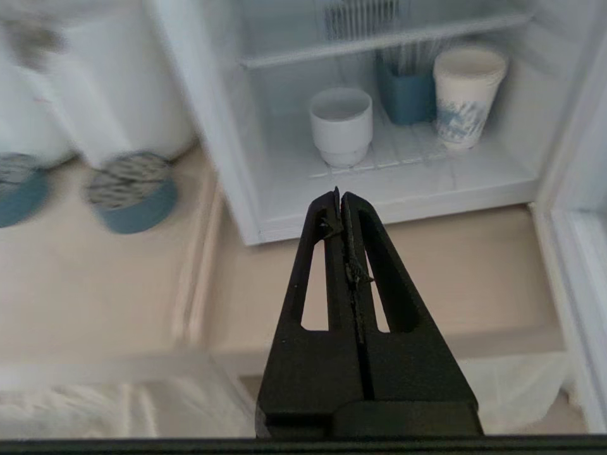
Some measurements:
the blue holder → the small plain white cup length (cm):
10.6
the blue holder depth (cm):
49.4
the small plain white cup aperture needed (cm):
6.9
